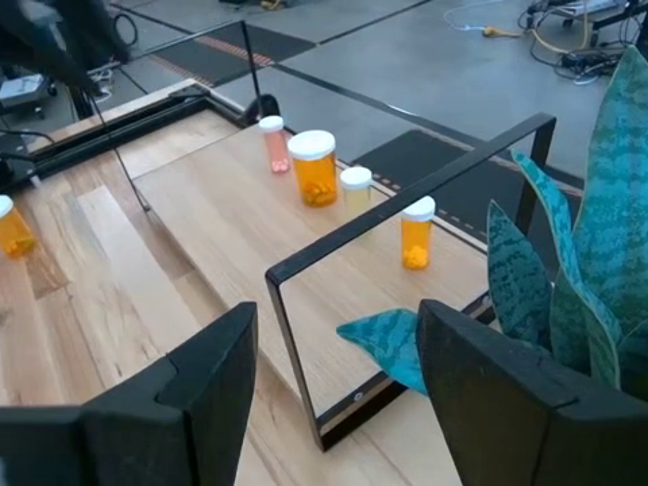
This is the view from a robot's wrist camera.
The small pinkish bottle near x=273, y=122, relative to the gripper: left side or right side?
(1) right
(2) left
2

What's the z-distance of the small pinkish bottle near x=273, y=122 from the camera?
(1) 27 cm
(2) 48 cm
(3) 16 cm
2

